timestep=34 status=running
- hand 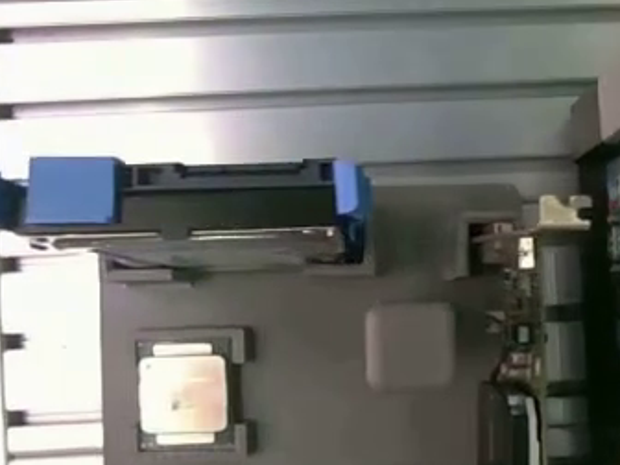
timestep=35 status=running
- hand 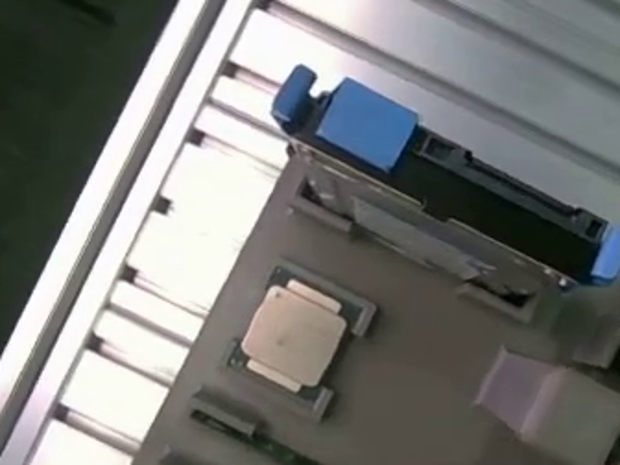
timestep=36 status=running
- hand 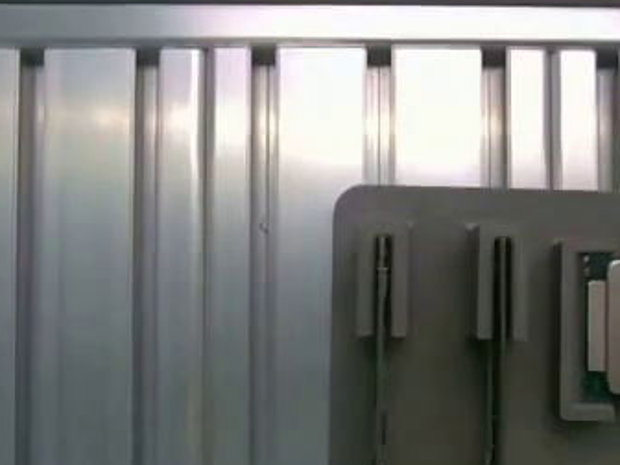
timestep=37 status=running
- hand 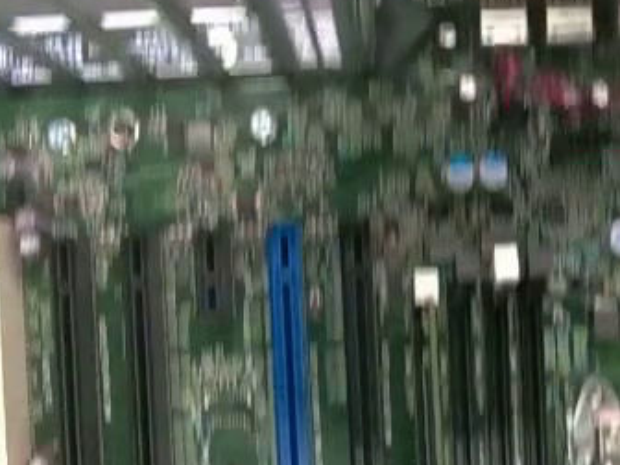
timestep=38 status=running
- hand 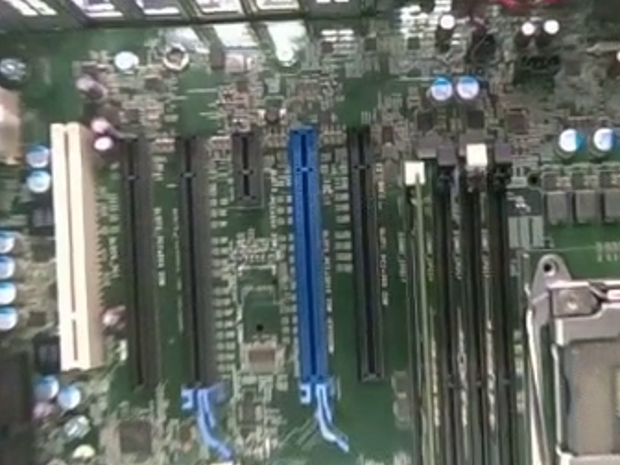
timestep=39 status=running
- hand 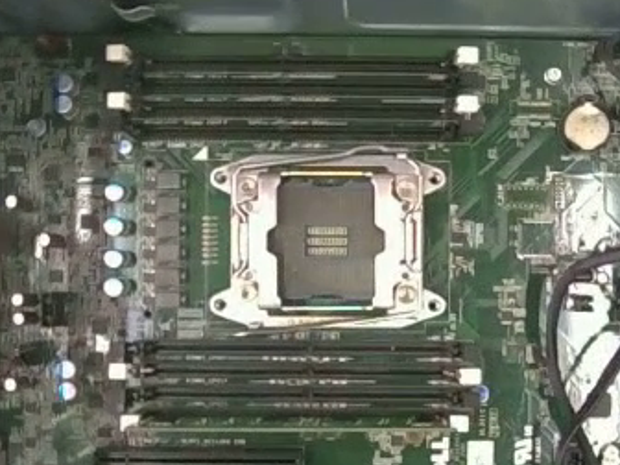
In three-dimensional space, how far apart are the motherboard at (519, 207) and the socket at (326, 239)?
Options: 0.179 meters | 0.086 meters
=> 0.086 meters
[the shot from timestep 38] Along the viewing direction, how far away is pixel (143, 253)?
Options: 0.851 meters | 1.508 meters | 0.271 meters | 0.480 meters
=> 0.271 meters
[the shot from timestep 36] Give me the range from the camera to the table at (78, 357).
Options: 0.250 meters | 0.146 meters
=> 0.250 meters
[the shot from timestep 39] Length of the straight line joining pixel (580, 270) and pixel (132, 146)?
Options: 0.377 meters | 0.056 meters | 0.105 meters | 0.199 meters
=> 0.199 meters
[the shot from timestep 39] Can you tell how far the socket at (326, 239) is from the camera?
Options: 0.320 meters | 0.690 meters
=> 0.320 meters
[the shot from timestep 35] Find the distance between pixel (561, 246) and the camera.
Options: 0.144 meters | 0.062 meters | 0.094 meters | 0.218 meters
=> 0.218 meters
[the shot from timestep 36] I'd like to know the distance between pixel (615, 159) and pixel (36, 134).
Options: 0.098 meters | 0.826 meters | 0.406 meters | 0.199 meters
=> 0.199 meters
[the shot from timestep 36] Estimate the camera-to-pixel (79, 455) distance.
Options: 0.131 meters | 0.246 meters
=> 0.246 meters
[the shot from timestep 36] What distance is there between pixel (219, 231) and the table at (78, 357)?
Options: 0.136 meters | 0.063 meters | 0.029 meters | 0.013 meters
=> 0.063 meters
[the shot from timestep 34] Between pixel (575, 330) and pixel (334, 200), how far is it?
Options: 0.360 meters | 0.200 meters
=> 0.200 meters
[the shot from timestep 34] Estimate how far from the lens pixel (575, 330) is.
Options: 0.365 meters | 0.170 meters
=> 0.365 meters
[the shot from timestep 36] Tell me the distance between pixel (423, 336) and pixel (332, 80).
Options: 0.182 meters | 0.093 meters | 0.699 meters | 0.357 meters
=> 0.093 meters
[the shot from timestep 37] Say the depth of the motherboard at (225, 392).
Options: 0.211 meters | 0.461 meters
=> 0.211 meters
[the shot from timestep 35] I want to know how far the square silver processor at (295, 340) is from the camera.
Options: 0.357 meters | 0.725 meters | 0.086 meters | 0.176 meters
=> 0.357 meters
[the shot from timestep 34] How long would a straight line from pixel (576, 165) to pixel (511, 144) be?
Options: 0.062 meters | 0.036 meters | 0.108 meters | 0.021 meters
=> 0.036 meters
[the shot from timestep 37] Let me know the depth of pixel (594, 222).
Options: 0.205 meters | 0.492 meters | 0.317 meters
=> 0.205 meters
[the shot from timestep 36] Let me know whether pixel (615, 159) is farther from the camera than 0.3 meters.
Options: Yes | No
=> No
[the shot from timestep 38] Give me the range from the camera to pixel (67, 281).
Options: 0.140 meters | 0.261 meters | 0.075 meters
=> 0.261 meters
